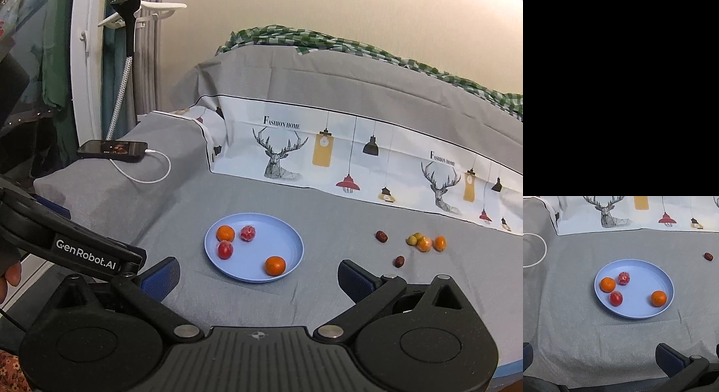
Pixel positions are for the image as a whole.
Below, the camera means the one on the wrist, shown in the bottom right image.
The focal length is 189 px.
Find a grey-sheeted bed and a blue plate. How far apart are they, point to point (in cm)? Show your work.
Grey-sheeted bed: at (575, 332), depth ≈ 41.0 cm
Blue plate: at (651, 313), depth ≈ 42.8 cm
Offset in the image plane ≈ 18.0 cm
Depth offset = 42.8 − 41.0 = 1.8 cm
Distance = √(offset in the image plane² + depth offset²) = √(18.0² + 1.8²) = 18.1 cm
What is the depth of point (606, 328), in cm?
41.3
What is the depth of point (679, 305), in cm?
44.1
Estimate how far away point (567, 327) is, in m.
0.42
